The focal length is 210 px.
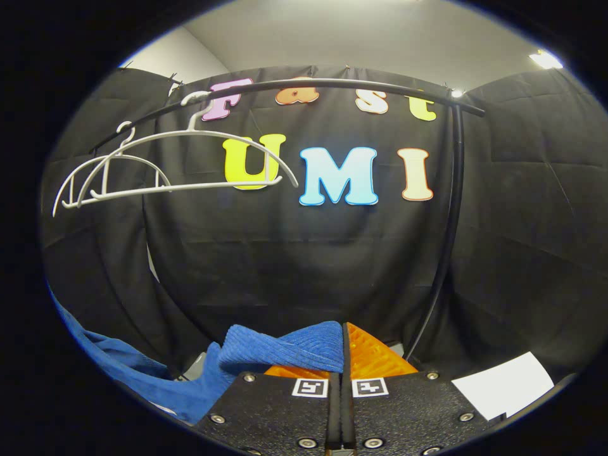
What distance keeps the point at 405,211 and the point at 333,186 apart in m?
0.366

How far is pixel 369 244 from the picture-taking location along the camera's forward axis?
89.4 cm

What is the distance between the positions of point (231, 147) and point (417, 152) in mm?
939

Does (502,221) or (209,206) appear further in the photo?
(209,206)

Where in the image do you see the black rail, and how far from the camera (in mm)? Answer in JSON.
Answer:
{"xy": [313, 83], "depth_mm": 218}

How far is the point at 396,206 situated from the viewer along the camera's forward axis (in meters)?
0.873

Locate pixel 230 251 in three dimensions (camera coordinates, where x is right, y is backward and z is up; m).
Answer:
(-0.358, -0.921, -0.125)

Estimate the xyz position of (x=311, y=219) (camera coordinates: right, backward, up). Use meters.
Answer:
(0.032, -0.906, 0.043)

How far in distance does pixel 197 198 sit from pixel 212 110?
0.600 metres

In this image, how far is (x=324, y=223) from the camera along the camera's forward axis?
2.960ft

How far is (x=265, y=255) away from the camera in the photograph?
92.0cm

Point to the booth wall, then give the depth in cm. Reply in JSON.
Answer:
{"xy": [325, 266], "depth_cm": 90.2}

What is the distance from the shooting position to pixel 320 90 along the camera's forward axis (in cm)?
83.9

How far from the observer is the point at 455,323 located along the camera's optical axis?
29.30 inches

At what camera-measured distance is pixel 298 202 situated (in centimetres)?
90.9

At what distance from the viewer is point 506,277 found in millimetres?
444

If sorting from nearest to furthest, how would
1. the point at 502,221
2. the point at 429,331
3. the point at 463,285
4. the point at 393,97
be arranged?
the point at 502,221 < the point at 463,285 < the point at 393,97 < the point at 429,331

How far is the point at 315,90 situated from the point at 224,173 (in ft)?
2.270

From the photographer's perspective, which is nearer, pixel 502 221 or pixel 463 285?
pixel 502 221
